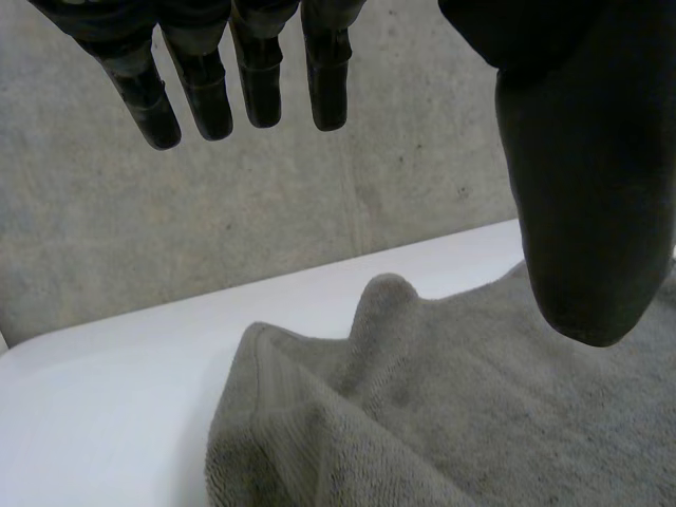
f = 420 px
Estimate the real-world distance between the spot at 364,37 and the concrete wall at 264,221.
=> 33.3 cm
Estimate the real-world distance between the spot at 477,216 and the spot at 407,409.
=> 54.9 cm
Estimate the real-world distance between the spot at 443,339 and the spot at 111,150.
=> 53.4 cm
